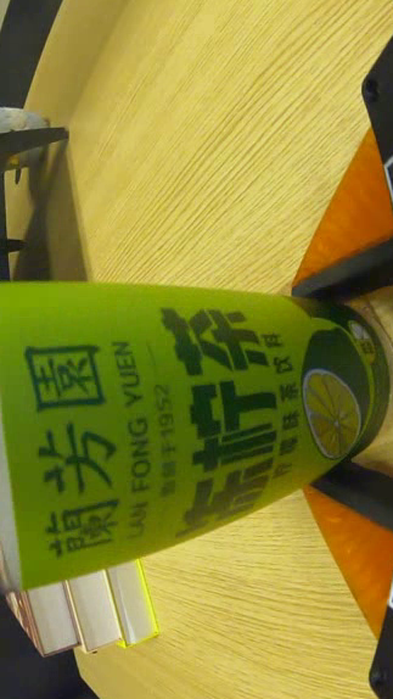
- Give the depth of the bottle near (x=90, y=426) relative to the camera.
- 6cm.
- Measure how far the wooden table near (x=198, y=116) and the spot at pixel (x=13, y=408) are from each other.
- 23cm.
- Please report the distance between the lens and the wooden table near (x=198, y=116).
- 22cm.
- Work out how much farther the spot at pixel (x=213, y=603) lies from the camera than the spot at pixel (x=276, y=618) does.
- 5cm.
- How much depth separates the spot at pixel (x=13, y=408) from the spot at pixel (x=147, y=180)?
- 21cm.
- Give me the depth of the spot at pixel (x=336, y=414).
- 10cm.
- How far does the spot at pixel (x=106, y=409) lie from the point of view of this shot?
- 6cm.
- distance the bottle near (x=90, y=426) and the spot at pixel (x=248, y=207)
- 17cm.
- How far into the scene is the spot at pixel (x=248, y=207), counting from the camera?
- 19cm.
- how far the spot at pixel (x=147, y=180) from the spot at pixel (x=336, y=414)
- 23cm.
